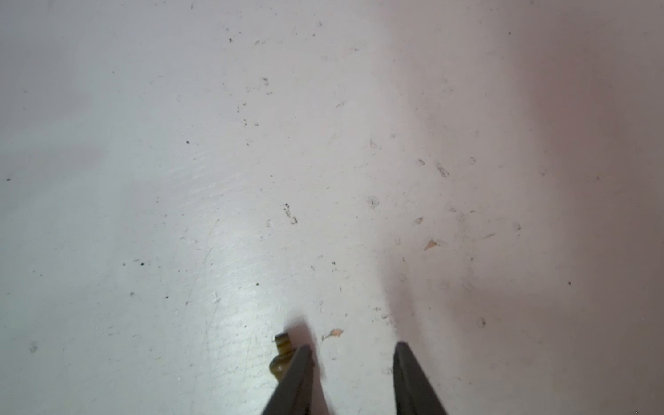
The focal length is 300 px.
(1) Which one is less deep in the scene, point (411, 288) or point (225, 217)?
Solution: point (411, 288)
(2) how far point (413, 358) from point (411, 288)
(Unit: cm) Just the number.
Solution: 6.2
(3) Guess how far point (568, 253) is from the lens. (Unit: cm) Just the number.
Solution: 13.4
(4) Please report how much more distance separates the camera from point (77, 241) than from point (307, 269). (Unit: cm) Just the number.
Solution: 2.7
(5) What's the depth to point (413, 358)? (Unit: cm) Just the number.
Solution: 8.6
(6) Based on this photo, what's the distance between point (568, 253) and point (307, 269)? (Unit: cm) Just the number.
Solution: 12.7
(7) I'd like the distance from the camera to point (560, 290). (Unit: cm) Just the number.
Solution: 13.3
